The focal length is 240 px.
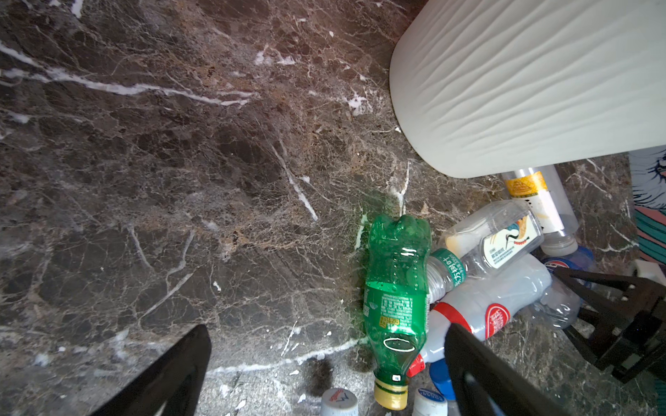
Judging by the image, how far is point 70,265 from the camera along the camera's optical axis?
171mm

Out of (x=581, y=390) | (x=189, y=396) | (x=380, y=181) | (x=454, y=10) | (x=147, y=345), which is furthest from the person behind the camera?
(x=581, y=390)

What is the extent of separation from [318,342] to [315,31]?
0.320 m

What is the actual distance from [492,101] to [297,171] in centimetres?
18.6

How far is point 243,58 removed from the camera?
9.38 inches

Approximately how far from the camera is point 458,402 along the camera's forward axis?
0.293ft

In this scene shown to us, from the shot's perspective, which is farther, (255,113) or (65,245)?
(255,113)

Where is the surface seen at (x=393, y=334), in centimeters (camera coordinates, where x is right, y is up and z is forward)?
(5.2, -10.3, 21.4)

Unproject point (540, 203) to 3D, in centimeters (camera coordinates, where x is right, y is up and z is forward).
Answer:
(28.5, 0.7, 33.8)

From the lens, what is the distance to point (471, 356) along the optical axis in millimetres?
82

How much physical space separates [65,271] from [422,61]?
35.7cm

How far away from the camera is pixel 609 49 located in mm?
144

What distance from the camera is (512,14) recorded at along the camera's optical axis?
170 millimetres

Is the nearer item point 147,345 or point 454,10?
point 147,345

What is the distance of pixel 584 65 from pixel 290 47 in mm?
248

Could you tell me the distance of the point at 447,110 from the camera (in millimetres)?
246

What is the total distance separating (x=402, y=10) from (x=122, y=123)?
1.207 feet

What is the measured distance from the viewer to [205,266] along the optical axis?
0.206 metres

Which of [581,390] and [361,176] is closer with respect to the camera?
[361,176]

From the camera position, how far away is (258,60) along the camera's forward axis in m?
0.244

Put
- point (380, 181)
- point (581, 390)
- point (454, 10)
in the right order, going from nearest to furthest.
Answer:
point (454, 10)
point (380, 181)
point (581, 390)

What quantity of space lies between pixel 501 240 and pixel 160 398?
309mm

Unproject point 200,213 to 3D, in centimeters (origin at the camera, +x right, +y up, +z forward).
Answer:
(-11.8, -0.4, 20.9)
